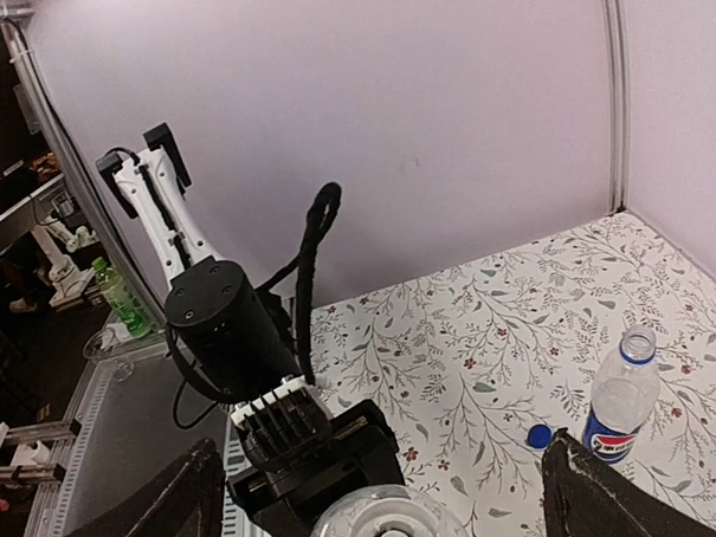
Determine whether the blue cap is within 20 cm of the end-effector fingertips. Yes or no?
No.
